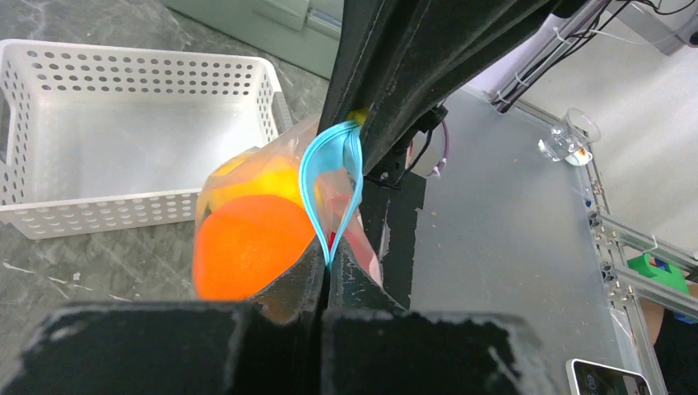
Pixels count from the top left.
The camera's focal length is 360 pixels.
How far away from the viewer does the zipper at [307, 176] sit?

11.2 centimeters

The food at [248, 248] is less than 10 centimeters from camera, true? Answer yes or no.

no

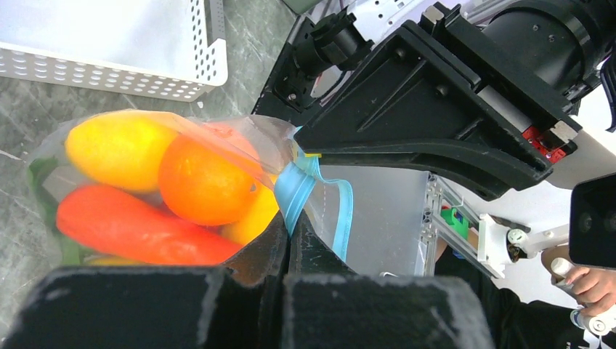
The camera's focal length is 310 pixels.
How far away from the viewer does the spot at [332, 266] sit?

8.1 centimeters

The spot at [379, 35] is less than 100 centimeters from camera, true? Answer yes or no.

yes

